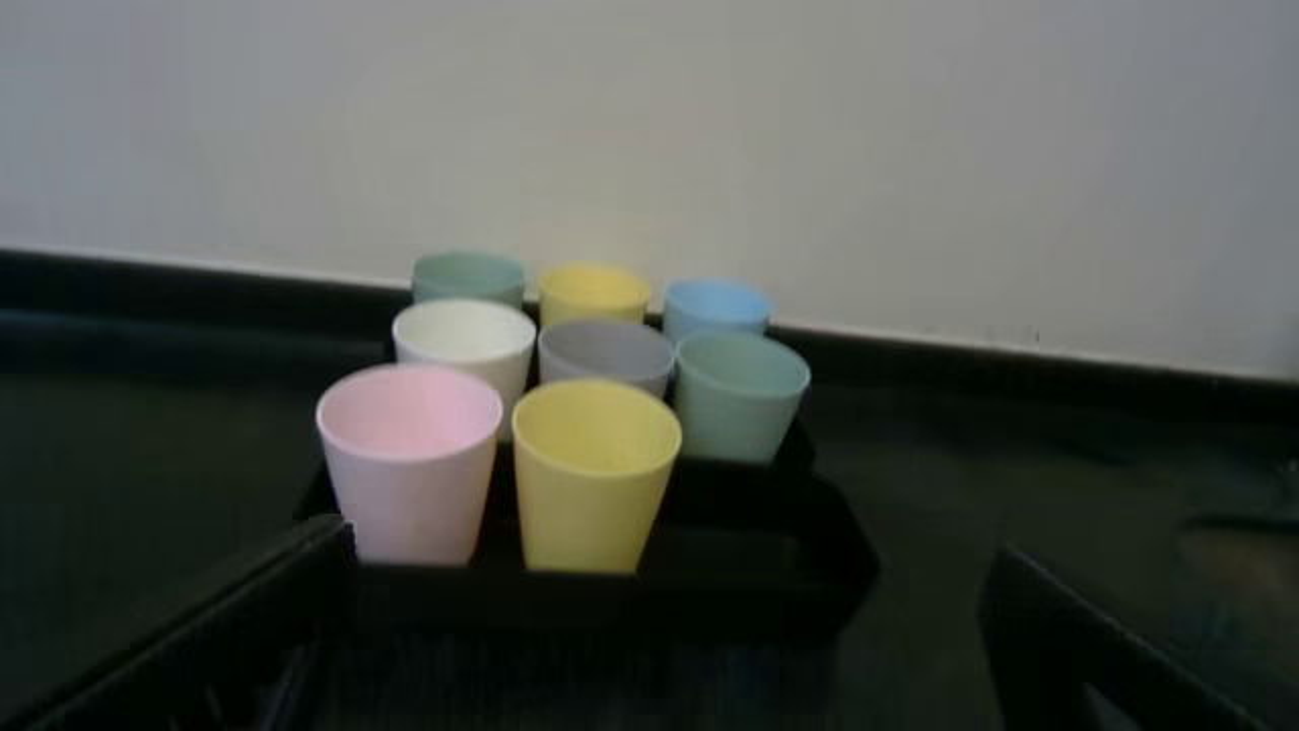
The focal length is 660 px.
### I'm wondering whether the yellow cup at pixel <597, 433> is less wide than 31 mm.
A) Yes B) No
B)

